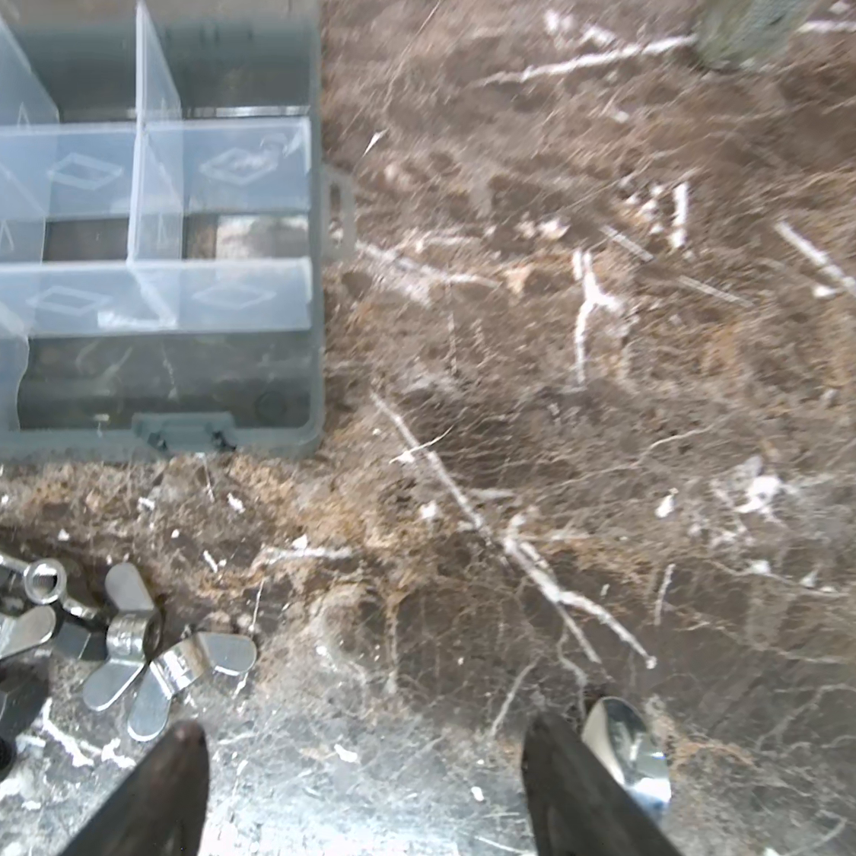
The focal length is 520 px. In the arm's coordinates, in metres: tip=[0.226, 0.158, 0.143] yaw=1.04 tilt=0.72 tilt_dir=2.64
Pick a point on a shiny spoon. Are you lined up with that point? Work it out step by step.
Shiny spoon: at (625, 751)
Where the gripper would land if lowered vertically: (371, 656)
Offset right in the image ≈ 0.100 m
Offset up in the image ≈ -0.032 m
Image right, in the arm's axes = (cos(yaw), sin(yaw)) = (cos(1.04), sin(1.04)) = (0.506, 0.862)
Image up, in the arm's axes = (-sin(yaw), cos(yaw)) = (-0.862, 0.506)
Move = offset right × image right + offset up × image up = 0.100 × (0.506, 0.862) + (-0.032) × (-0.862, 0.506) = (0.078, 0.070) m
Goal = tip + move = (0.226, 0.158) + (0.078, 0.070) = (0.304, 0.228) m
Distance to move = √(0.078² + 0.070²) = 0.105 m
Lined up (within 0.02 m)? 0.105 ≥ 0.02, so no
